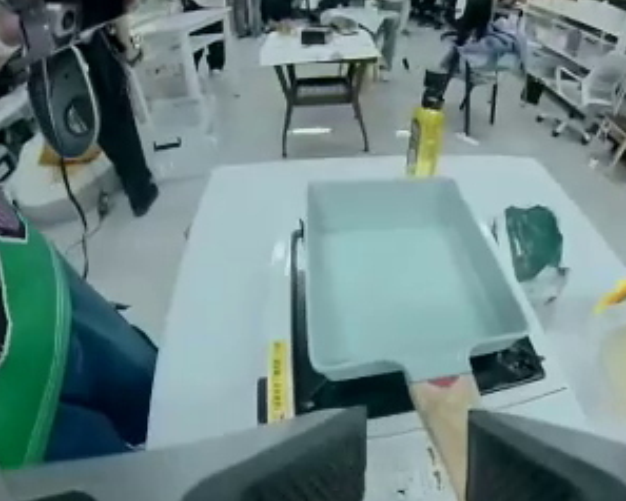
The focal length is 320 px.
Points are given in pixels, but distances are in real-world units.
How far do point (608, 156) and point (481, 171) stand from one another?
9.051 feet

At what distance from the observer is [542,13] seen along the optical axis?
9.189 feet

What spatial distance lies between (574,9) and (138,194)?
439.2 cm

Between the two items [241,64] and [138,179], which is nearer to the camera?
[138,179]

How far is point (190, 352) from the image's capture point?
0.394 meters

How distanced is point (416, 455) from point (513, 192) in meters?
0.534

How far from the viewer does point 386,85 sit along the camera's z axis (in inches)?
124.80

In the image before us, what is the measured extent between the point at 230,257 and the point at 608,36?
12.636 ft

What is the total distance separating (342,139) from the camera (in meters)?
2.355

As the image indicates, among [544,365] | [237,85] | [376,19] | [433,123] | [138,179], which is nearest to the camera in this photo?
[544,365]

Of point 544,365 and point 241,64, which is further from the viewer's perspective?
point 241,64

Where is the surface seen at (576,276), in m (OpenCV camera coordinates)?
(0.405, 0.041, 0.383)

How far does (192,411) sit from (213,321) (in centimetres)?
11.6

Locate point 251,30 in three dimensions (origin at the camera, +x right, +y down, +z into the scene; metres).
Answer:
(-1.233, -3.690, 5.053)

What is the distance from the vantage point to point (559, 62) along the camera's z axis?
8.645ft

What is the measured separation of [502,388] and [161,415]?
0.364 meters

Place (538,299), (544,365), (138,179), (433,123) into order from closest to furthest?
(544,365) → (538,299) → (433,123) → (138,179)

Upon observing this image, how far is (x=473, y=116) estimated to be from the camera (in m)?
2.556

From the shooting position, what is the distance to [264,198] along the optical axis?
593 millimetres

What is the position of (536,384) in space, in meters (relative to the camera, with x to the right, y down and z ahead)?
(0.191, 0.123, 0.222)

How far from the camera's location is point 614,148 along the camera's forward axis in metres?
2.099

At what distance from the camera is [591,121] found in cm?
229.0

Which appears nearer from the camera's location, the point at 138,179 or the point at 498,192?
the point at 498,192
